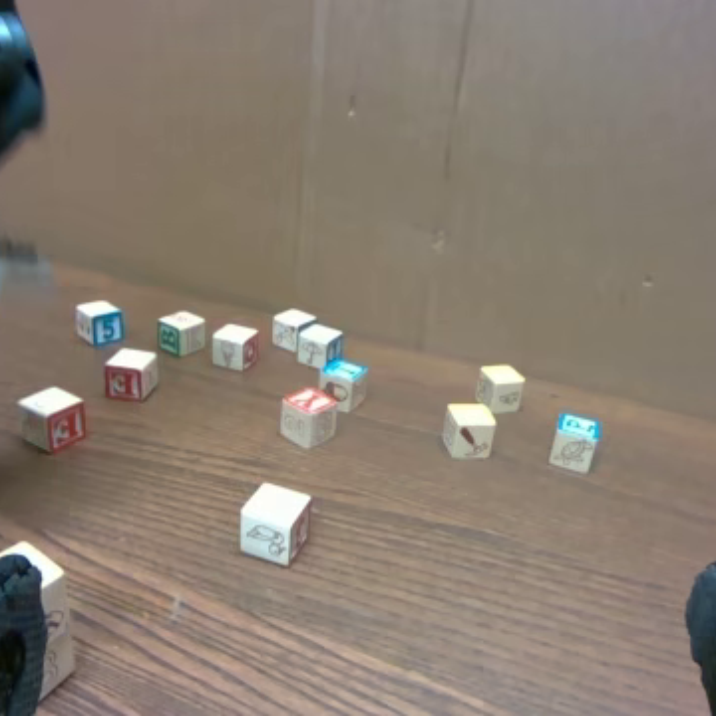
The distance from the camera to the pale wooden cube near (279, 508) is 35.8 cm.
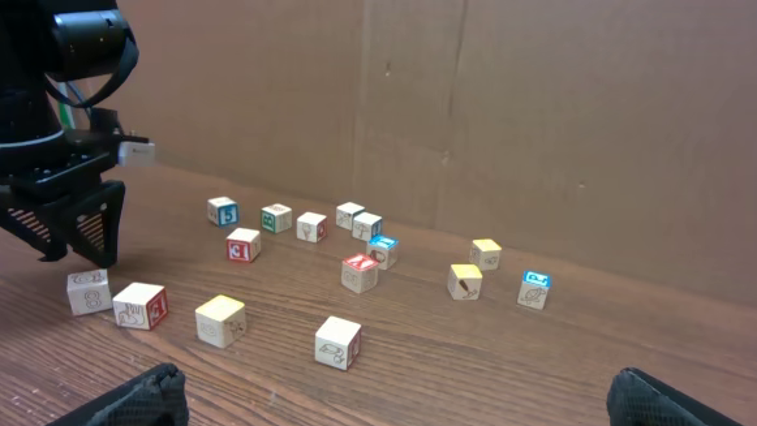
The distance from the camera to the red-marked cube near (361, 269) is 46.1 cm.
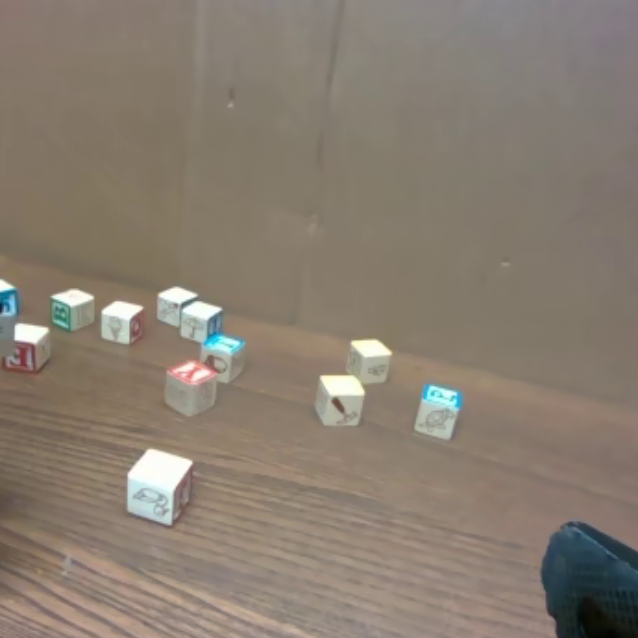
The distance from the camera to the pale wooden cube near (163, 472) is 35.8 cm.
